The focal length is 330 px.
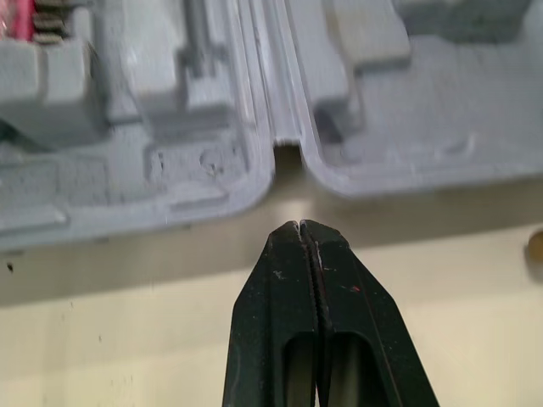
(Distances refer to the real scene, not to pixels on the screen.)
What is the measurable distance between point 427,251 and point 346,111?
5.0cm

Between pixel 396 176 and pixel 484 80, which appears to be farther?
pixel 484 80

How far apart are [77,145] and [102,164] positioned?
1.1 cm

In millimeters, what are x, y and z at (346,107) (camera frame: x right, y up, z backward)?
(23, 30, -101)

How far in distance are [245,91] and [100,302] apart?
0.07 m

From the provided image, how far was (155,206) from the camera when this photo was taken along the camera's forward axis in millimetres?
85

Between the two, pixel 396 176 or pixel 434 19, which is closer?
pixel 396 176

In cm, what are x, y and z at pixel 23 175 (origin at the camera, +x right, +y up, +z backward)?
(-7.8, 0.9, -10.3)

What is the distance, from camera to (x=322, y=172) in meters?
0.09

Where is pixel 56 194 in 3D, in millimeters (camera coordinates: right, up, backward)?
(-66, 3, -101)

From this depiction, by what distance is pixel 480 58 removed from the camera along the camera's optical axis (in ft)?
0.38

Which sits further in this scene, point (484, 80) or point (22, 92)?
point (484, 80)

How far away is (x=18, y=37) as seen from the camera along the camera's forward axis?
10.1 centimetres

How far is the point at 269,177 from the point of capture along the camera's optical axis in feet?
0.28

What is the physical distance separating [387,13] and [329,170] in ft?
0.21

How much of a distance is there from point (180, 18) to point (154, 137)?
0.129 feet

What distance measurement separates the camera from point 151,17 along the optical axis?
10.3 cm

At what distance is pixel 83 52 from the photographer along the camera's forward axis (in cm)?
9.7

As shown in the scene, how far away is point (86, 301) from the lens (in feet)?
0.32

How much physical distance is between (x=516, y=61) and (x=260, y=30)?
0.301ft

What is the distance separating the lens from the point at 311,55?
99 mm
